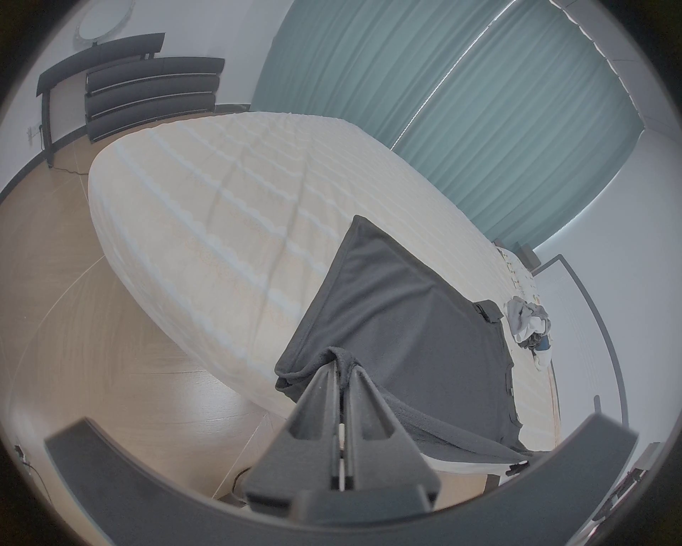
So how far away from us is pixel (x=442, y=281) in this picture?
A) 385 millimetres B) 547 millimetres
A
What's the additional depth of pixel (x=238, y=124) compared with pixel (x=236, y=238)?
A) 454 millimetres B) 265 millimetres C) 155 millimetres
C
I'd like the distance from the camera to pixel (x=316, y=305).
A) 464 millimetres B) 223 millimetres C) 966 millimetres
B
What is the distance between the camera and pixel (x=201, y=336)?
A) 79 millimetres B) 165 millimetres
B
